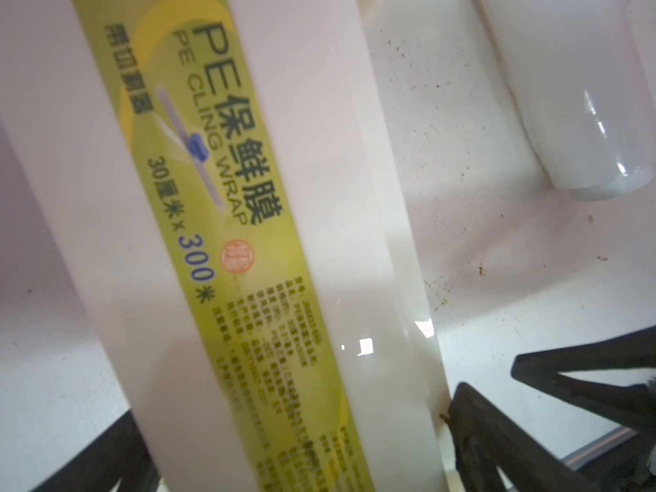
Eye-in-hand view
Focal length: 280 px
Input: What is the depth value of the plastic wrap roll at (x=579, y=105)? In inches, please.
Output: approx. 6.8 in
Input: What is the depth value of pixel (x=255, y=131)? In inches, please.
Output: approx. 2.4 in
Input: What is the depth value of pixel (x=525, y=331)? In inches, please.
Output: approx. 8.8 in
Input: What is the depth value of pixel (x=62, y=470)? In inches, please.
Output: approx. 2.2 in
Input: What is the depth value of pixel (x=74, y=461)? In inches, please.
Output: approx. 2.3 in
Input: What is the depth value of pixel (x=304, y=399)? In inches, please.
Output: approx. 3.0 in
